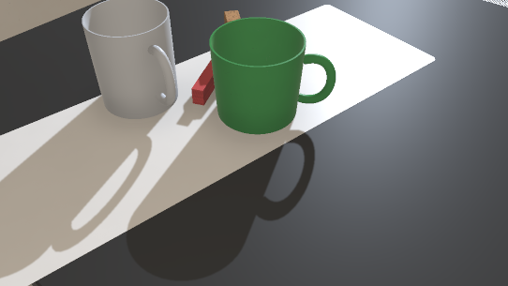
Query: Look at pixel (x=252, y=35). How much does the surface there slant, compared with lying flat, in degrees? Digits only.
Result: 87
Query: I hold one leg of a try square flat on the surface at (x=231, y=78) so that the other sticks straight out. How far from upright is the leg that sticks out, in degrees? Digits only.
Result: 87
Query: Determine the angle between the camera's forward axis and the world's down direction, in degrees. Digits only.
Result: 48
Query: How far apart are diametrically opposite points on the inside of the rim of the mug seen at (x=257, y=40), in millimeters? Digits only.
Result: 96
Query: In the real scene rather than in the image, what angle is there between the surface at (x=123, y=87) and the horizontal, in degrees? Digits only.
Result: 89
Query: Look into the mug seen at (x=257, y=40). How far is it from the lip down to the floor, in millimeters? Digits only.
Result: 80
